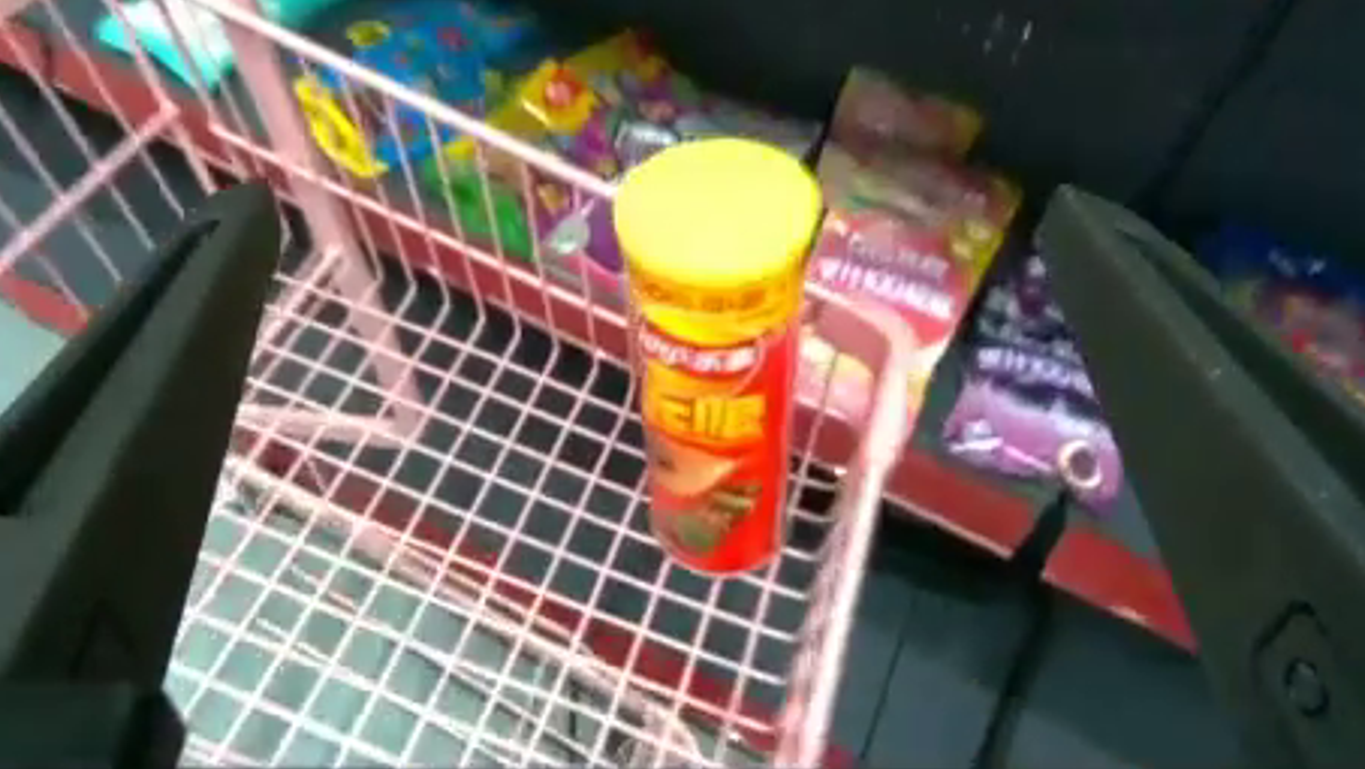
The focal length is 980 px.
Operator: Is the yellow lid seen at (x=718, y=203)'s width under 10 cm?
A) Yes B) No
Robot: A)
